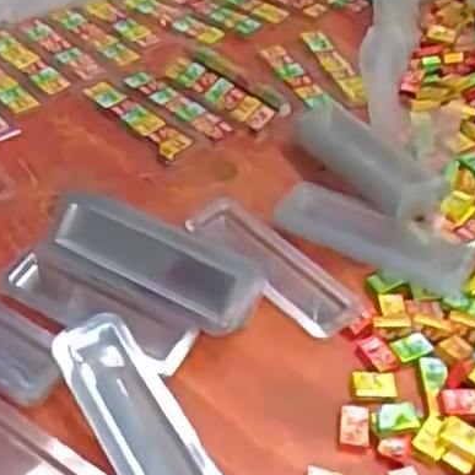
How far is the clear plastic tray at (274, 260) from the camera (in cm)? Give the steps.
Edges: (205, 206), (348, 327)
True size ≈ 13.2 cm
Size in pixels = √((348 - 205)² + (327 - 206)²) = 187 px
Focal length ≈ 760 px
Distance = focal length × true size / size in pixels = 760 × 13.2 / 187 = 53.6 cm
